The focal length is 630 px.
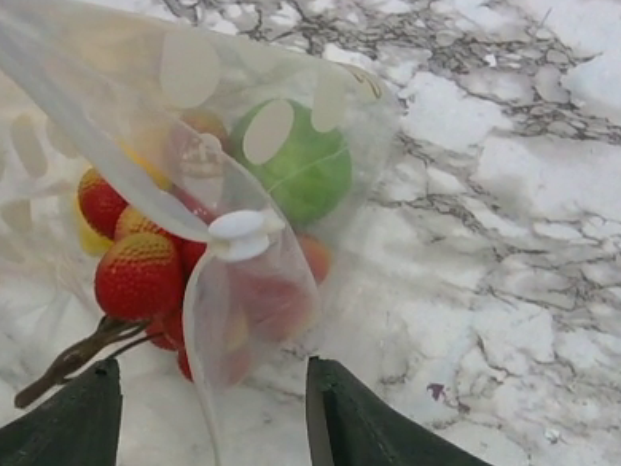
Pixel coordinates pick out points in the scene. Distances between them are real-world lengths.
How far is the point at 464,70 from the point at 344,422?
32.9cm

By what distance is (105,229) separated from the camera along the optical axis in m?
0.30

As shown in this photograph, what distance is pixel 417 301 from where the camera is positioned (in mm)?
361

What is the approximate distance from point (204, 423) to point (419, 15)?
11.13 inches

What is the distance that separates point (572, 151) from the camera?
371mm

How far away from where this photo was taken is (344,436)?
0.328ft

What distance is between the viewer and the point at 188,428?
36.1 centimetres

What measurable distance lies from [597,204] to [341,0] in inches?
7.85

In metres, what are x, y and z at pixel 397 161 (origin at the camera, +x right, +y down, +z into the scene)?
(0.050, -0.042, 0.385)

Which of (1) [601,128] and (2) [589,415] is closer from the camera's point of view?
(2) [589,415]

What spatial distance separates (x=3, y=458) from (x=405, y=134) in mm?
335

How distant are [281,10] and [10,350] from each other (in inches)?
11.34

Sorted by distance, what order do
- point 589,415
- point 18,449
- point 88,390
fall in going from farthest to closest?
point 589,415 → point 88,390 → point 18,449

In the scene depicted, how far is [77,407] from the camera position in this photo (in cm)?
10.4

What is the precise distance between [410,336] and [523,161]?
0.12m

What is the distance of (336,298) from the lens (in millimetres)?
369

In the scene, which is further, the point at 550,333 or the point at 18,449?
the point at 550,333

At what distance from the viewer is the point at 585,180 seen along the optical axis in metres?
0.37

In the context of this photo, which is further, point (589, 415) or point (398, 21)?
point (398, 21)

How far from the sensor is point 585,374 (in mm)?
339

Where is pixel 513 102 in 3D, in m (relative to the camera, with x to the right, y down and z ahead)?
(0.116, -0.074, 0.383)

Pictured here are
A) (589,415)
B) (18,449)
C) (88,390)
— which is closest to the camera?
(18,449)

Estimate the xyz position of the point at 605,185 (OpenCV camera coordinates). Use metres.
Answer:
(0.160, -0.025, 0.363)
